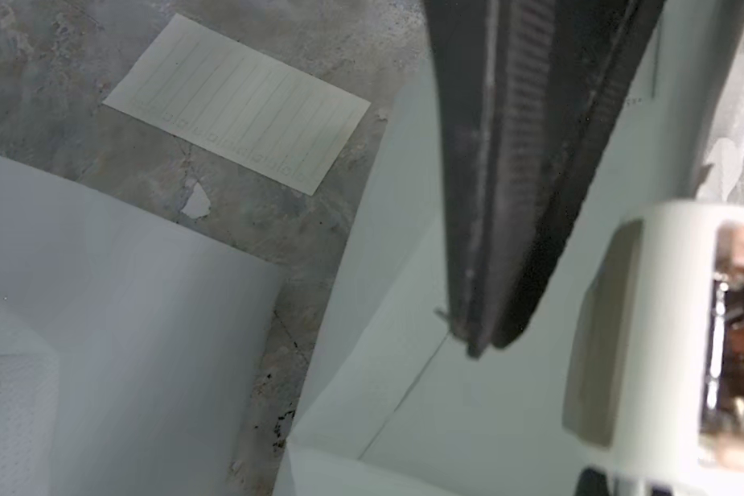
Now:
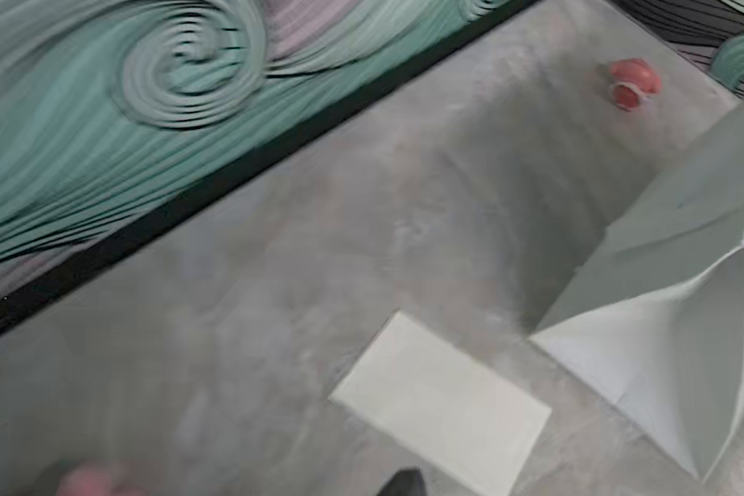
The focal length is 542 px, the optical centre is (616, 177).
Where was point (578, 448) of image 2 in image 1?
[356, 42]
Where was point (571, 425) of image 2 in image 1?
[345, 24]
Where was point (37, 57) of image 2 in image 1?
out of view
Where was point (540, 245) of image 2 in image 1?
out of view
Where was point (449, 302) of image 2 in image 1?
out of view
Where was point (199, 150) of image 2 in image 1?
out of view
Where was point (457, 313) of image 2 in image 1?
out of view
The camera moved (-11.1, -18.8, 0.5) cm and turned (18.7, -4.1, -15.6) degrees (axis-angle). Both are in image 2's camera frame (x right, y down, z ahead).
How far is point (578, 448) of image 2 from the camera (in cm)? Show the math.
Match in image 1: (356, 42)
Lens distortion: small, but non-square pixels can throw off triangulation
Depth by eye ≈ 39.5 cm
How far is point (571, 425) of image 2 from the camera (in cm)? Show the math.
Match in image 1: (345, 24)
Lens distortion: small, but non-square pixels can throw off triangulation
Depth by eye ≈ 40.3 cm
